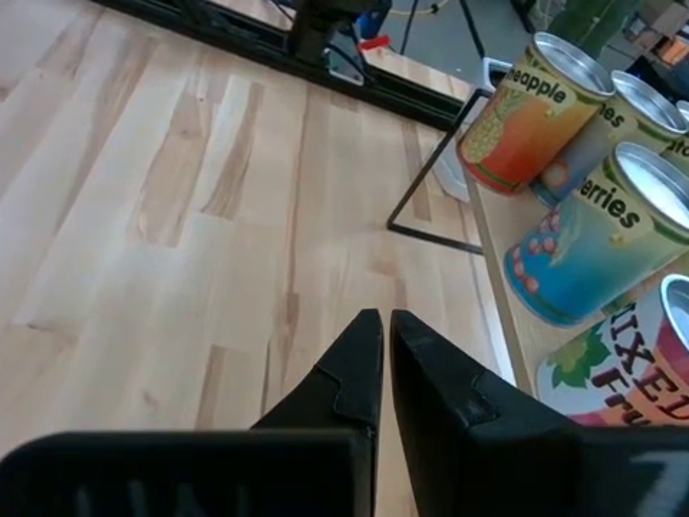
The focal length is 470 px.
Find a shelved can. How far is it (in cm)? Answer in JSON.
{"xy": [635, 216], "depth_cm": 23.7}
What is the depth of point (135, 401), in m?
0.31
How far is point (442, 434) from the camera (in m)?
0.07
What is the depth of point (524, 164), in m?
0.35
